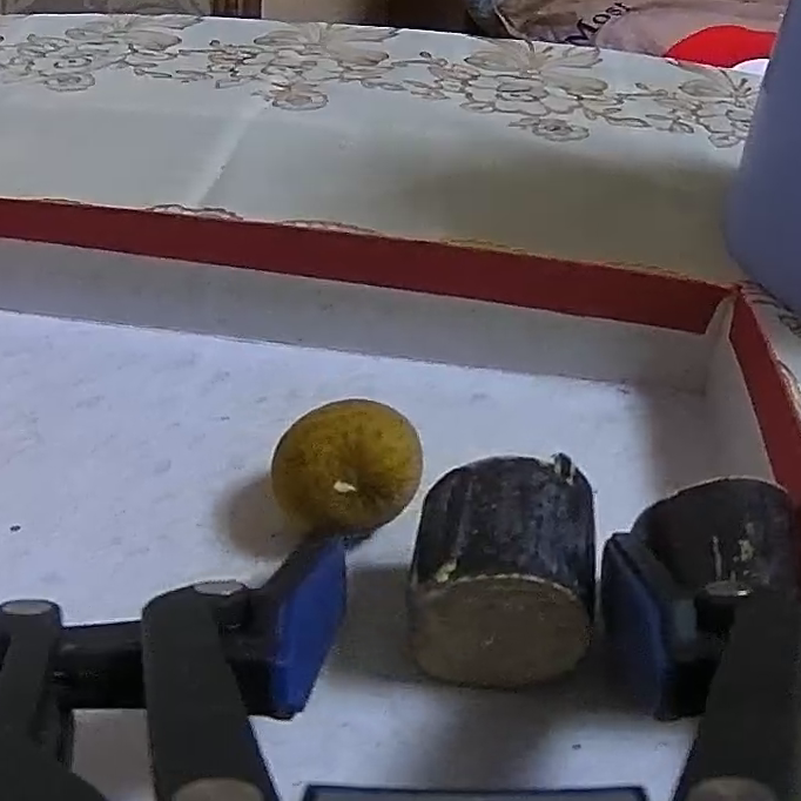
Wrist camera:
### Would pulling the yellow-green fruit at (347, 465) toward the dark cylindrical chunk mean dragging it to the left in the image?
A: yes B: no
B

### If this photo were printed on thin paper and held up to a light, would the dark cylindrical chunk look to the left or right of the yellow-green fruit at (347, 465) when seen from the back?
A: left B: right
A

